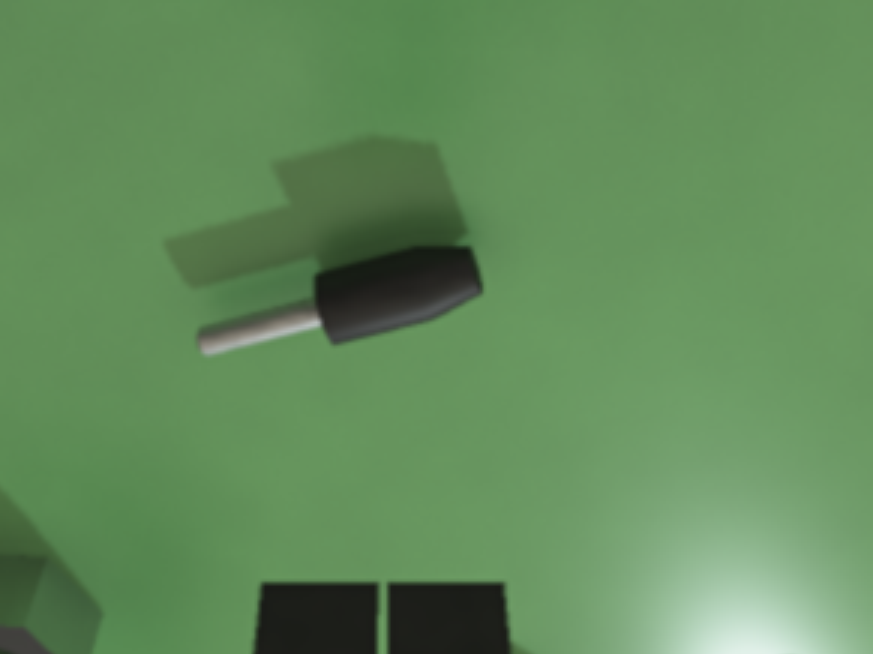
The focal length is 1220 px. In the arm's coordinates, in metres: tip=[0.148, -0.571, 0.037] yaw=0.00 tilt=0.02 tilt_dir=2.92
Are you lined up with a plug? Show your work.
Plug: pixel (361, 298)
Going straight down, the gripper lands at: (394, 302)
Error right in the picture ≈ -0.004 m
Error up in the picture ≈ 0.007 m
Picture right, in the arm's axes = (cos(yaw), sin(yaw)) = (cos(0.00), sin(0.00)) = (1.000, 0.000)
Picture up, in the arm's axes = (-sin(yaw), cos(yaw)) = (0.000, 1.000)
Move = error right × picture right + error up × picture up = -0.004 × (1.000, 0.000) + 0.007 × (0.000, 1.000) = (-0.004, 0.007) m
Target = tip + move = (0.148, -0.571) + (-0.004, 0.007) = (0.144, -0.564) m
Distance to move = √((-0.004)² + 0.007²) = 0.008 m
Lined up (within 0.02 m)? 0.008 < 0.02, so yes
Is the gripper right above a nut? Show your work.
Nut: pixel (13, 619)
Going straight down, the gripper lands at: (394, 302)
Error right in the picture ≈ -0.056 m
Error up in the picture ≈ -0.050 m
Picture right, in the arm's axes = (cos(yaw), sin(yaw)) = (cos(0.00), sin(0.00)) = (1.000, 0.000)
Picture up, in the arm's axes = (-sin(yaw), cos(yaw)) = (0.000, 1.000)
Move = error right × picture right + error up × picture up = -0.056 × (1.000, 0.000) + (-0.050) × (0.000, 1.000) = (-0.056, -0.050) m
Target = tip + move = (0.148, -0.571) + (-0.056, -0.050) = (0.092, -0.621) m
Distance to move = √((-0.056)² + (-0.050)²) = 0.075 m
Lined up (within 0.02 m)? 0.075 ≥ 0.02, so no
